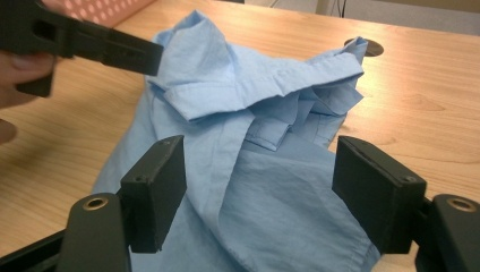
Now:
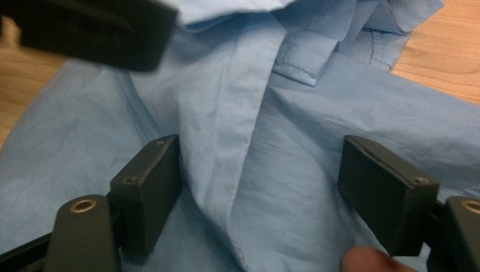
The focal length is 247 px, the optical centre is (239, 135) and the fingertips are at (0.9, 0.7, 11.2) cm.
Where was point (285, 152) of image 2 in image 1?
[254, 189]
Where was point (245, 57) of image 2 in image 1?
[228, 134]
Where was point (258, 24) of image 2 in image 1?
[237, 114]
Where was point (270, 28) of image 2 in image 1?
[244, 116]
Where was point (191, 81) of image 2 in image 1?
[196, 148]
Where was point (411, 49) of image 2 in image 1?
[347, 127]
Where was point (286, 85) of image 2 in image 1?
[258, 150]
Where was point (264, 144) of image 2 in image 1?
[240, 183]
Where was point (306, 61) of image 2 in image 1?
[270, 136]
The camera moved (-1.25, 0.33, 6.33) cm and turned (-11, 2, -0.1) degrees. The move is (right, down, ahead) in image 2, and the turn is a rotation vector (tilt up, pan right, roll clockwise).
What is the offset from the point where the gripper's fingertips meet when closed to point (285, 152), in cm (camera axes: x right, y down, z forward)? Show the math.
In image 1: (254, 189)
Lens distortion: small
With the camera's turn undone = (254, 189) rotated by (11, -2, 0.1) degrees = (245, 141)
Parallax in x = 245 - 285 = -40 px
Pixels from centre = 245 - 239 = 6 px
Depth = (focal length × move right - pixels from centre × move ahead) / parallax = (247 × (-1.25) - 6 × 6.33) / (-40) = (-308.75 - 37.98) / (-40) = -346.73 / (-40) = 8.7 cm
Right of the camera = (x - centre x) × depth / focal length = (285 - 239) × 8.7 / 247 = 1.6 cm
Down from the camera = (y - centre y) × depth / focal length = (152 - 135) × 8.7 / 247 = 0.6 cm
Offset = (right, down, depth) - fingertips = (1.6, 0.6, 8.7) - (0.9, 0.7, 11.2) = (0.7, -0.1, -2.5) cm
Between the fingers? yes
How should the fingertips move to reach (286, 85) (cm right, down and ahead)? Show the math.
In image 1: (258, 150)
Lens distortion: small
With the camera's turn undone = (258, 150) rotated by (11, -2, 0.1) degrees = (249, 102)
Parallax in x = 249 - 286 = -37 px
Pixels from centre = 249 - 239 = 10 px
Depth = (focal length × move right - pixels from centre × move ahead) / parallax = (247 × (-1.25) - 10 × 6.33) / (-37) = (-308.75 - 63.3) / (-37) = -372.05 / (-37) = 10.1 cm
Right of the camera = (x - centre x) × depth / focal length = (286 - 239) × 10.1 / 247 = 1.9 cm
Down from the camera = (y - centre y) × depth / focal length = (85 - 135) × 10.1 / 247 = -2.0 cm
Offset = (right, down, depth) - fingertips = (1.9, -2.0, 10.1) - (0.9, 0.7, 11.2) = (1.0, -2.7, -1.1) cm
Between the fingers? no
